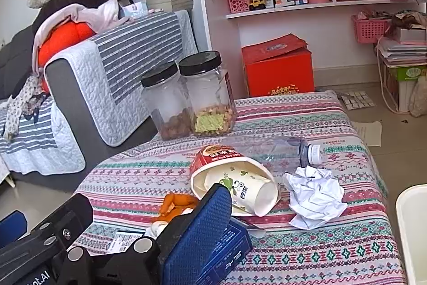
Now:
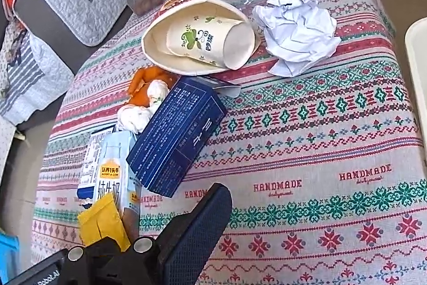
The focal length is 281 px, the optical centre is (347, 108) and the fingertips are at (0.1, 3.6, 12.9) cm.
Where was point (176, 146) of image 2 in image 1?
[213, 267]
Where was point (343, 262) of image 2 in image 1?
out of view
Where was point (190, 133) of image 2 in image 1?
[225, 259]
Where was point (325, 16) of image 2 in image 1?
[336, 185]
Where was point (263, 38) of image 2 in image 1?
[285, 196]
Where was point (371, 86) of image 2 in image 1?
[368, 241]
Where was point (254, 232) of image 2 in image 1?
out of view
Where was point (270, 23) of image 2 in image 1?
[297, 189]
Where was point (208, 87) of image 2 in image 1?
[242, 228]
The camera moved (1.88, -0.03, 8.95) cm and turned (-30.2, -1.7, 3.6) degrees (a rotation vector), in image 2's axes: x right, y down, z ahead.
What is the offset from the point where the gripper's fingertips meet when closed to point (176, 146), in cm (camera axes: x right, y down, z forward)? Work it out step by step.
In image 1: (213, 267)
Lens distortion: large, but it has little effect on this depth
Corrected for the turn = (213, 267) rotated by (30.2, 1.7, -3.6) degrees = (245, 110)
Parallax in x = 245 - 176 = 69 px
Pixels from centre = 245 - 347 = -102 px
Depth = (focal length * move right - pixels from centre * move ahead) / parallax = (281 * 1.88 - (-102) * 8.95) / 69 = (528.28 - (-912.9)) / 69 = 1441.18 / 69 = 20.9 cm
Right of the camera ~ -14.8 cm
Down from the camera ~ 3.2 cm
From the fingertips = (right, down, depth) - fingertips = (-14.8, 3.2, 20.9) - (0.1, 3.6, 12.9) = (-14.9, -0.4, 8.0) cm
Between the fingers? no
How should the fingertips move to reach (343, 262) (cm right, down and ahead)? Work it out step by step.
In image 1: out of view, so can't triangulate
Depth by eye ~ 17.5 cm
Right of the camera ~ -0.3 cm
Down from the camera ~ 10.8 cm
From the fingertips = (right, down, depth) - fingertips = (-0.3, 10.8, 17.5) - (0.1, 3.6, 12.9) = (-0.4, 7.2, 4.6) cm
Between the fingers? no
